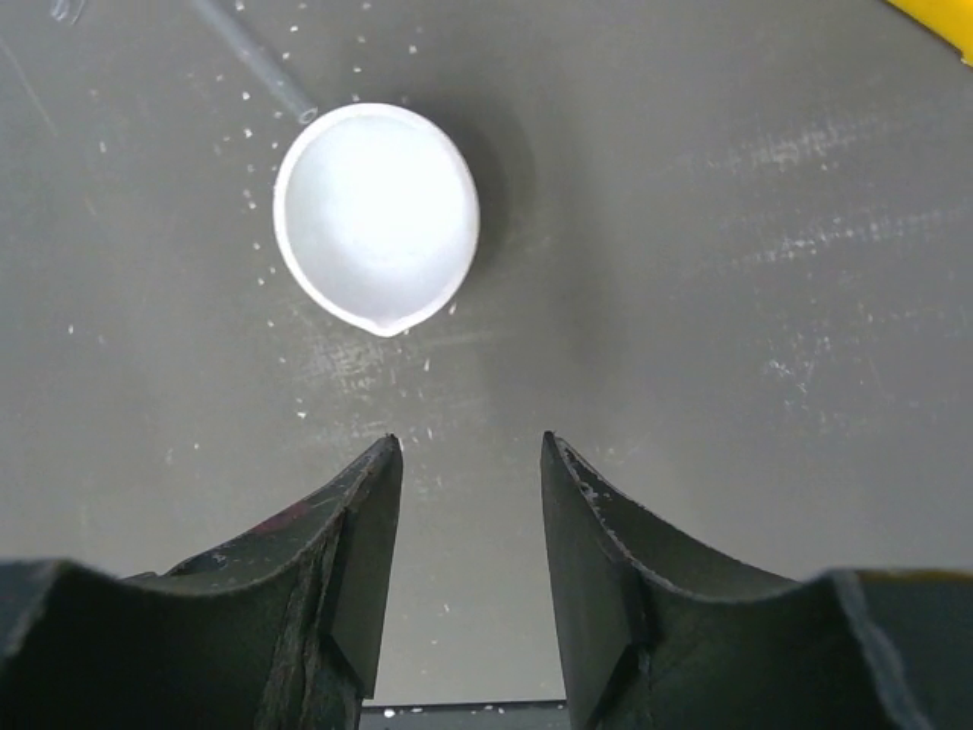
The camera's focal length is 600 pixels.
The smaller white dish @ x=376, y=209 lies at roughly 18.4 centimeters from the camera.
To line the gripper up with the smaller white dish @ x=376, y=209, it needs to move 3.0 centimeters left.
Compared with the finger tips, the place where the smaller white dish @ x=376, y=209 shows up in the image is higher.
